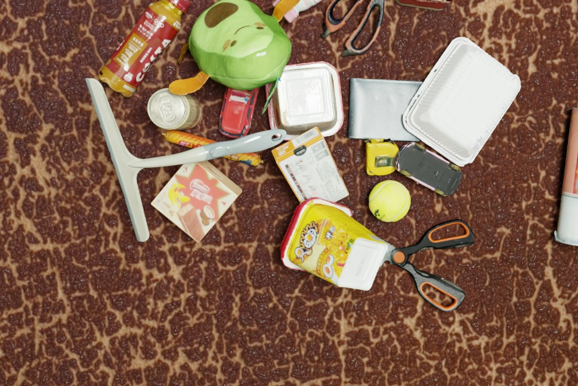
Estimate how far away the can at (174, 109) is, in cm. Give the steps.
Opposite edges: (146, 109), (202, 109)
Real span ≈ 8.3 cm
Apparent span = 202 − 146 = 56 px
Focal length ≈ 550 px
Depth = focal length × real span ÷ apparent span = 550 × 8.3 ÷ 56 = 81.5 cm
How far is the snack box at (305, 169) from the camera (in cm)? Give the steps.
Opposite edges: (300, 134), (334, 202)
Real span ≈ 11.2 cm
Apparent span = √((334 − 300)² + (202 − 134)²) = 76 px
Depth = focal length × real span ÷ apparent span = 550 × 11.2 ÷ 76 = 81.1 cm
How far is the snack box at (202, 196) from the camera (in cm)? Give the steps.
Opposite edges: (219, 170), (174, 224)
Real span ≈ 10.7 cm
Apparent span = √((219 − 174)² + (224 − 170)²) = 70 px
Depth = focal length × real span ÷ apparent span = 550 × 10.7 ÷ 70 = 84.1 cm
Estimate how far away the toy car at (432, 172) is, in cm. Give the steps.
Opposite edges: (398, 151), (458, 185)
Real span ≈ 10.9 cm
Apparent span = √((458 − 398)² + (185 − 151)²) = 69 px
Depth = focal length × real span ÷ apparent span = 550 × 10.9 ÷ 69 = 86.9 cm
